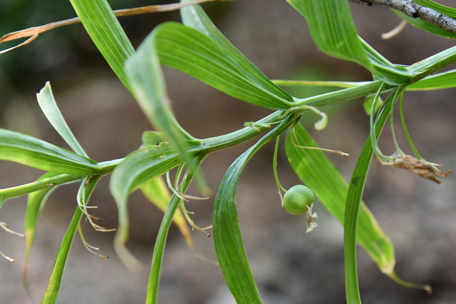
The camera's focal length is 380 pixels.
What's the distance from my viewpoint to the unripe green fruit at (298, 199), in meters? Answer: Its depth is about 0.104 meters.
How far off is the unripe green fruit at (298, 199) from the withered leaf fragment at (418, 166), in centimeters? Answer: That's roughly 3.1 centimeters.
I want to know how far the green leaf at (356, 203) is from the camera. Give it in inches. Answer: Estimated at 4.3 inches.
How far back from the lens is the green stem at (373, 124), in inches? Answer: Close to 3.5 inches.
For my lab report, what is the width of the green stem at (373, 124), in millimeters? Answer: roughly 1 millimeter
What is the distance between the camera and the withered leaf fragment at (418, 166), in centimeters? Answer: I'd say 8.6 centimeters.
